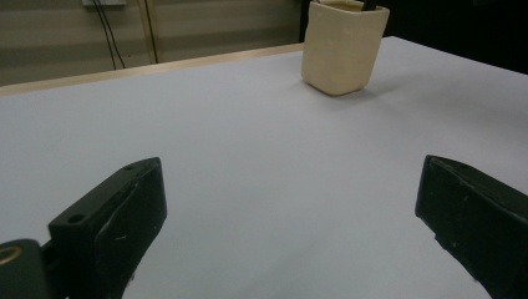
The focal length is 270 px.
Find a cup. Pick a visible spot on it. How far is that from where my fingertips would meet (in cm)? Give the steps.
Where the fingertips would meet: at (287, 167), depth ≈ 11.4 cm
Cup: at (345, 29), depth ≈ 31.9 cm
Forward = object depth - fingertip depth = 31.9 - 11.4 = 20.5 cm
Right of the fingertips ≈ 8.6 cm
Down from the fingertips ≈ -15.0 cm
Straight-line distance = sqrt(forward^2 + right^2 + down^2) = sqrt(20.5^2 + 8.6^2 + (-15.0)^2) = 26.8 cm
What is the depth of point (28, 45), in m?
1.104
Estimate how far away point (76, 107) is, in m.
0.316
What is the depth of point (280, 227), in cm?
19.9
